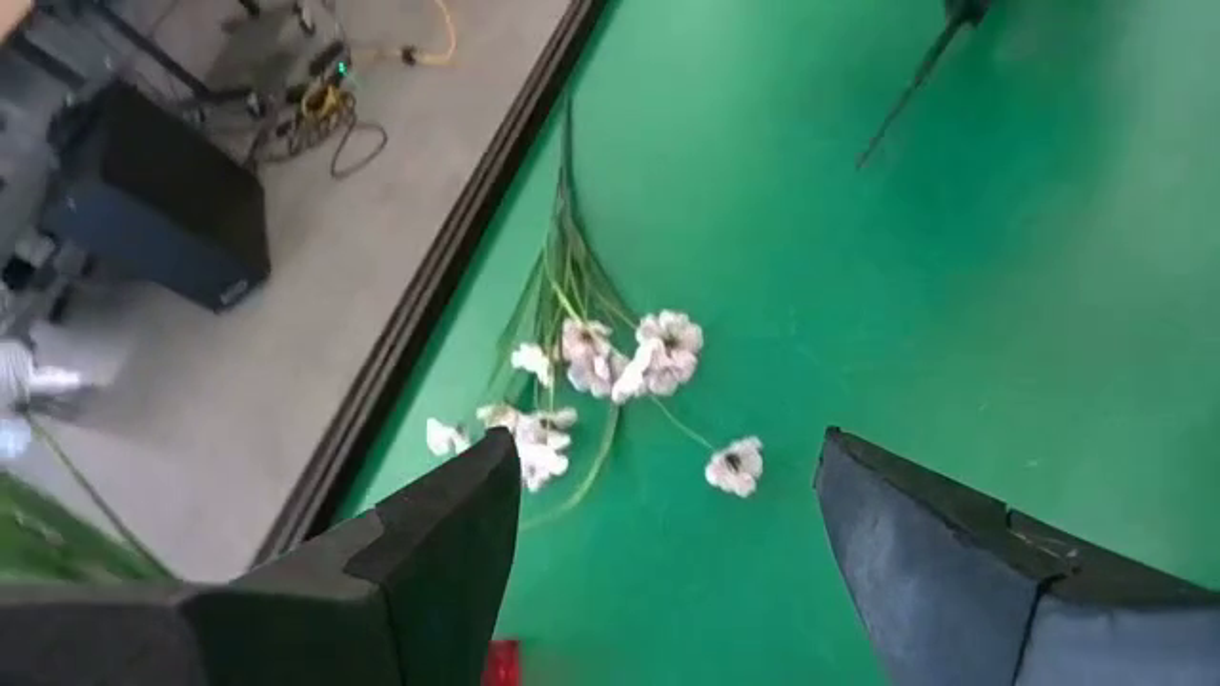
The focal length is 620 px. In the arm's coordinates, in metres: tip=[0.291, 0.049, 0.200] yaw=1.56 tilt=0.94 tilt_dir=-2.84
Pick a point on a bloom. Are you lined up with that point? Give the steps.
Bloom: pixel (734, 465)
Where the gripper would land if lowered vertically: (820, 605)
Offset right in the picture ≈ -0.030 m
Offset up in the picture ≈ 0.066 m
Picture right, in the arm's axes = (cos(yaw), sin(yaw)) = (cos(1.56), sin(1.56)) = (0.011, 1.000)
Picture up, in the arm's axes = (-sin(yaw), cos(yaw)) = (-1.000, 0.011)
Move = offset right × picture right + offset up × picture up = -0.030 × (0.011, 1.000) + 0.066 × (-1.000, 0.011) = (-0.066, -0.029) m
Goal = tip + move = (0.291, 0.049) + (-0.066, -0.029) = (0.225, 0.020) m
Distance to move = √((-0.066)² + (-0.029)²) = 0.072 m
Lined up (within 0.02 m)? 0.072 ≥ 0.02, so no
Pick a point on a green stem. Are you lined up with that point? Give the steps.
Green stem: pixel (692, 435)
Where the gripper would land if lowered vertically: (820, 605)
Offset right in the picture ≈ -0.053 m
Offset up in the picture ≈ 0.089 m
Picture right, in the arm's axes = (cos(yaw), sin(yaw)) = (cos(1.56), sin(1.56)) = (0.011, 1.000)
Picture up, in the arm's axes = (-sin(yaw), cos(yaw)) = (-1.000, 0.011)
Move = offset right × picture right + offset up × picture up = -0.053 × (0.011, 1.000) + 0.089 × (-1.000, 0.011) = (-0.090, -0.052) m
Goal = tip + move = (0.291, 0.049) + (-0.090, -0.052) = (0.201, -0.003) m
Distance to move = √((-0.090)² + (-0.052)²) = 0.104 m
Lined up (within 0.02 m)? 0.104 ≥ 0.02, so no
